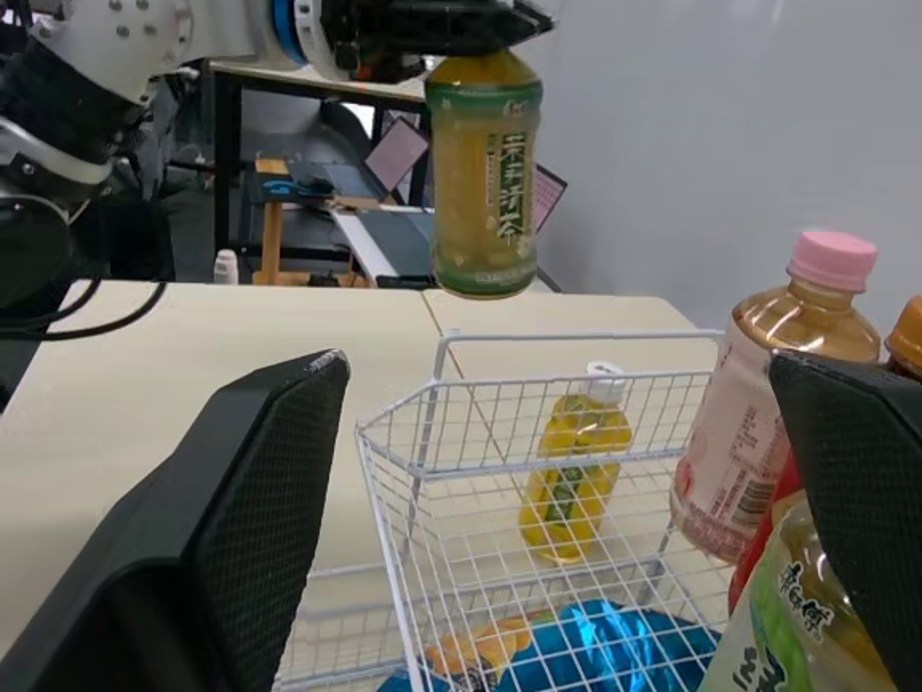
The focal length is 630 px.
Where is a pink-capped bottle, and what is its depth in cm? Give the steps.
Position in the image: (729, 469)
Edge pixels: (676, 521), (869, 242)
Size in the image = √((869 − 676)² + (521 − 242)²) = 339 px
Physical size ≈ 14.7 cm
Depth = focal length × physical size / size in the image = 630 × 14.7 / 339 = 27.3 cm
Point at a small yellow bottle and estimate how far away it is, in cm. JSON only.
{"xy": [566, 499], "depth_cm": 45.2}
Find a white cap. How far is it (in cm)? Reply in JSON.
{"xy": [604, 392], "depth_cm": 43.5}
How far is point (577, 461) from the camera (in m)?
0.394
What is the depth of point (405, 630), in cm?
18.9
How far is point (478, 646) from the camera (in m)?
0.286
